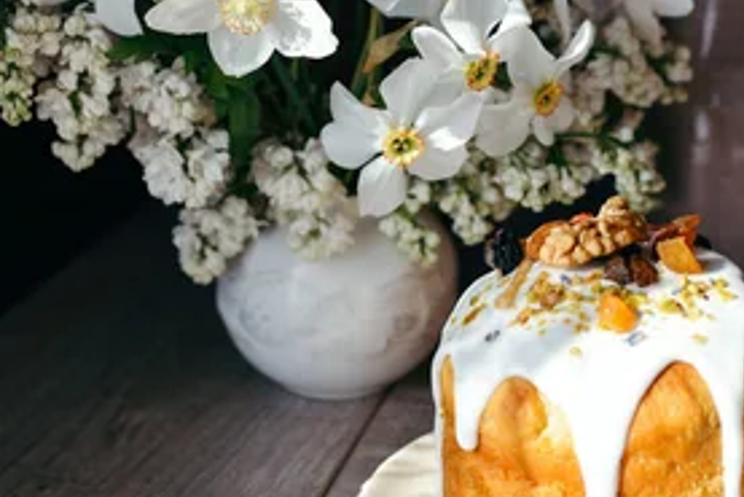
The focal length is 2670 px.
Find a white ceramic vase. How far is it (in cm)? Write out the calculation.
Position in the image: (337, 312)
Endpoints: (221, 318), (452, 302)
Span in pixels = √((452 - 221)² + (318 - 302)²) = 232 px
Physical span ≈ 7.5 cm
Distance from the camera = focal length × physical span / span in pixels = 2670 × 7.5 / 232 = 86.3 cm
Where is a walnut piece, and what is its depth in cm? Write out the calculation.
Position in the image: (586, 235)
Endpoints: (527, 253), (643, 221)
Span in pixels = √((643 - 527)² + (253 - 221)²) = 120 px
Physical span ≈ 3.5 cm
Distance from the camera = focal length × physical span / span in pixels = 2670 × 3.5 / 120 = 77.9 cm
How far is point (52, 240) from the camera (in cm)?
99.5
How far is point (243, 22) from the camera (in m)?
0.796
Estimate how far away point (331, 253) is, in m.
0.848
